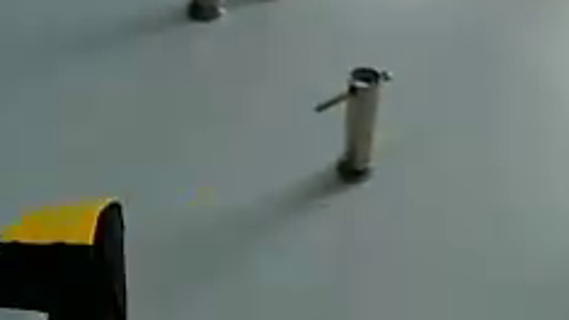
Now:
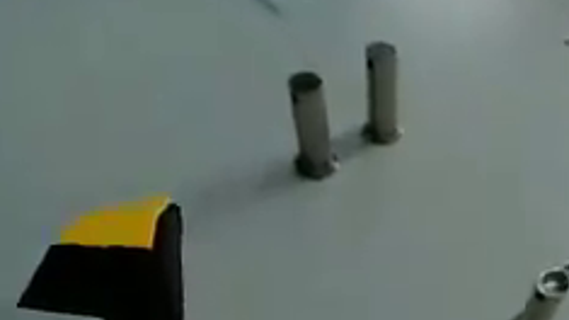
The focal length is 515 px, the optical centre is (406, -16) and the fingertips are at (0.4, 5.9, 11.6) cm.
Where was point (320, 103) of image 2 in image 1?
out of view
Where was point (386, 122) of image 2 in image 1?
out of view
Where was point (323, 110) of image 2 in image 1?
out of view
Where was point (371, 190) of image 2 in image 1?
[251, 32]
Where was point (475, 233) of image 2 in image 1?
[333, 74]
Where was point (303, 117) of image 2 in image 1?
out of view
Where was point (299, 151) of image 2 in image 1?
out of view
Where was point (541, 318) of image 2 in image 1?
[362, 127]
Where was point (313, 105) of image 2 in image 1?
out of view
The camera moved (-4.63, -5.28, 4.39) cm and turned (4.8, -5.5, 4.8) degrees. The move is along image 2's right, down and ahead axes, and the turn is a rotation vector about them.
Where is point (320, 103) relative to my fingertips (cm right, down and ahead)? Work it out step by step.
In image 1: out of view, so can't triangulate
Depth by eye ≈ 27.1 cm
Right of the camera ≈ -4.6 cm
Down from the camera ≈ 6.4 cm
From the fingertips = (right, down, depth) - fingertips = (-4.6, 6.4, 27.1) - (0.4, 5.9, 11.6) = (-5.0, 0.5, 15.5) cm
Between the fingers? no
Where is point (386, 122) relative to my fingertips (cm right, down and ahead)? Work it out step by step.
In image 1: out of view, so can't triangulate
Depth by eye ≈ 31.3 cm
Right of the camera ≈ -1.3 cm
Down from the camera ≈ 8.6 cm
From the fingertips = (right, down, depth) - fingertips = (-1.3, 8.6, 31.3) - (0.4, 5.9, 11.6) = (-1.7, 2.7, 19.7) cm
Between the fingers? no
